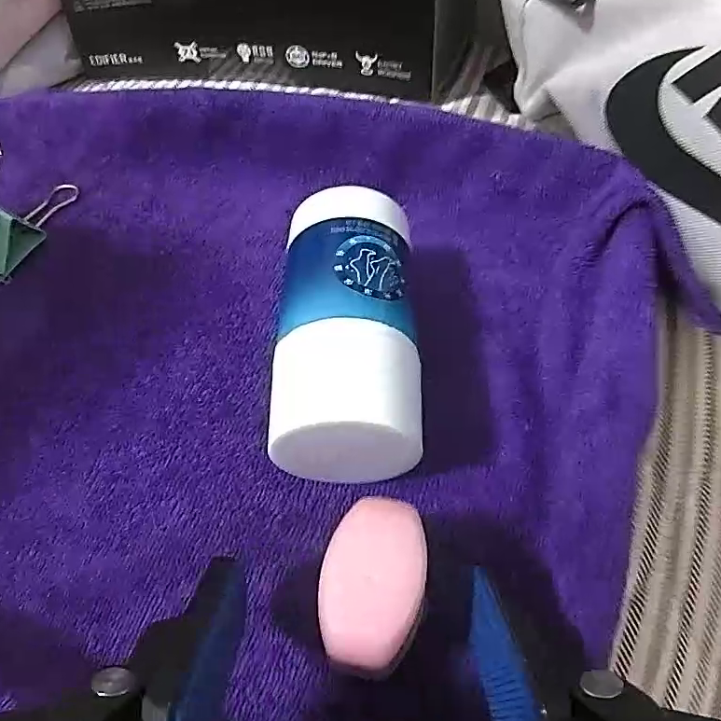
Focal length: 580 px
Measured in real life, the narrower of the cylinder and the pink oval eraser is the pink oval eraser.
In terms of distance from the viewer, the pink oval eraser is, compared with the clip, closer.
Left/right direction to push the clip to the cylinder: right.
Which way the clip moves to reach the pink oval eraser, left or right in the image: right.
